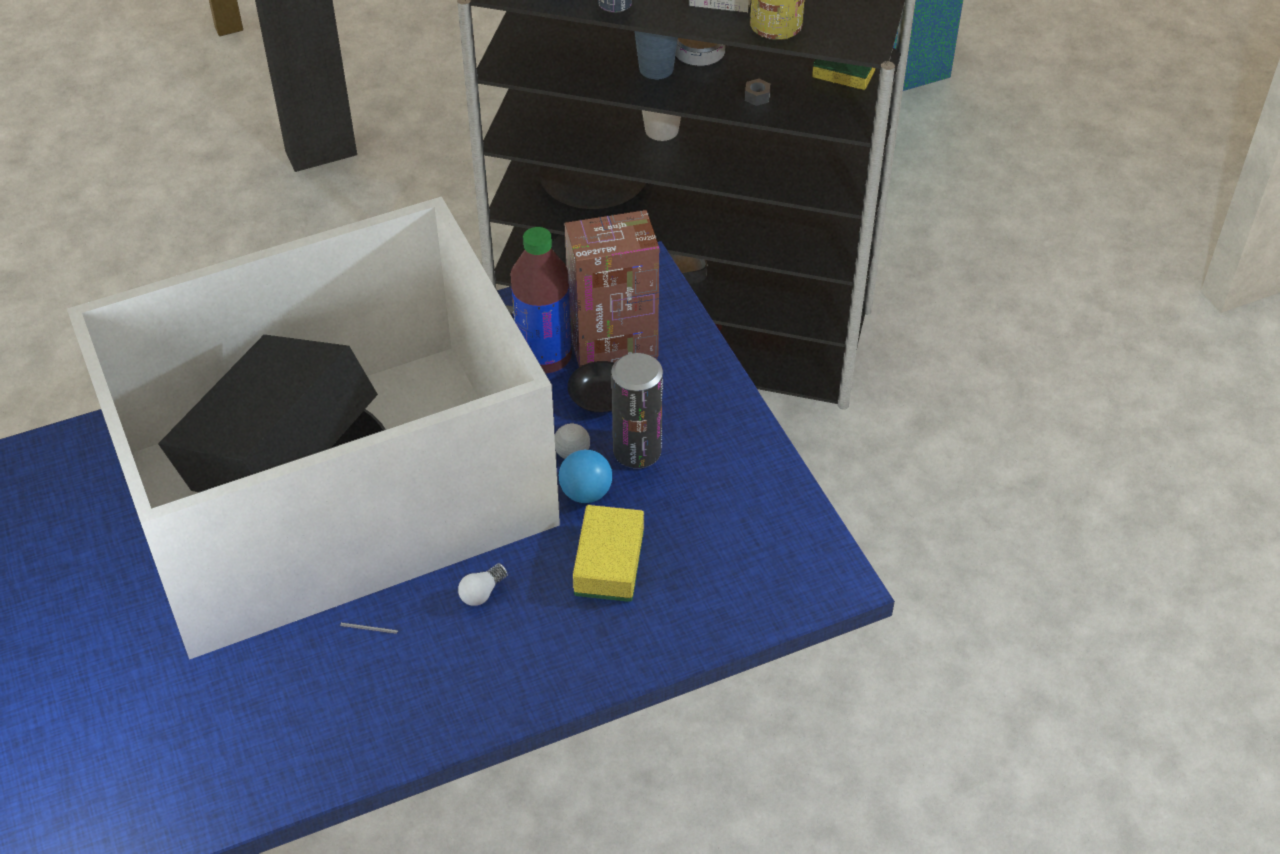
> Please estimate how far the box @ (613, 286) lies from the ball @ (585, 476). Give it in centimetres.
22 cm
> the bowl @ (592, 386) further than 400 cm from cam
no
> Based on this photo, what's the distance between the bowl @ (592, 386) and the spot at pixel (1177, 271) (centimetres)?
184 cm
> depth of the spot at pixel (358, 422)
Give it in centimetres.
185 cm
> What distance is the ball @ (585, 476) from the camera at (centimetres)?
181 cm
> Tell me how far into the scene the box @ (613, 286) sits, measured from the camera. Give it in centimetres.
189 cm
